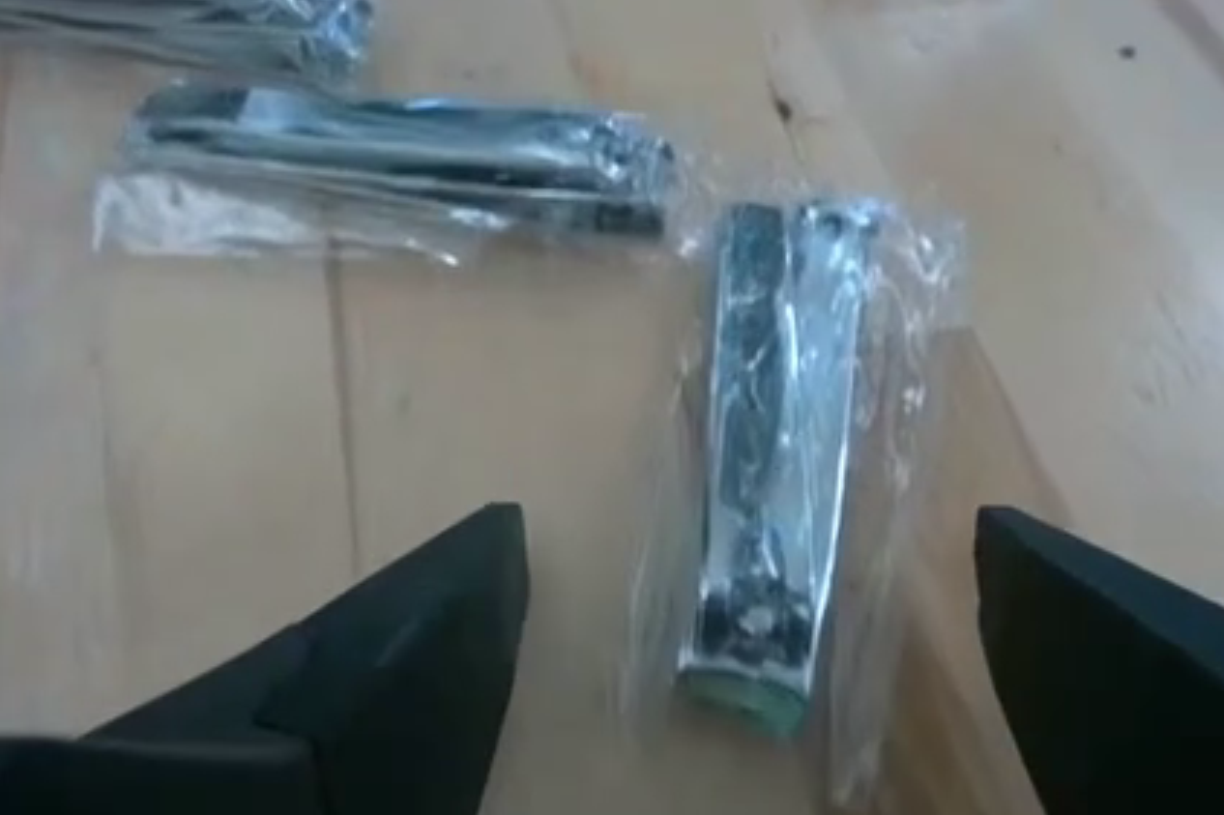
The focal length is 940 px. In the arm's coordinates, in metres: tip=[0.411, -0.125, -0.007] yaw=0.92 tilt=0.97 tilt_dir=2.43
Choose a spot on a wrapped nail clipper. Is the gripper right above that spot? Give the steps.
Wrapped nail clipper: at (778, 448)
Where the gripper would land: (762, 550)
Error right in the image ≈ 0.003 m
Error up in the image ≈ 0.013 m
Image right, in the arm's axes = (cos(yaw), sin(yaw)) = (cos(0.92), sin(0.92)) = (0.606, 0.796)
Image up, in the arm's axes = (-sin(yaw), cos(yaw)) = (-0.796, 0.606)
Move = error right * image right + error up * image up = 0.003 * (0.606, 0.796) + 0.013 * (-0.796, 0.606) = (-0.009, 0.010) m
Goal = tip + move = (0.411, -0.125) + (-0.009, 0.010) = (0.402, -0.115) m
Distance to move = sqrt((-0.009)^2 + 0.010^2) = 0.013 m
Lined up (within 0.02 m)? 0.013 < 0.02, so yes
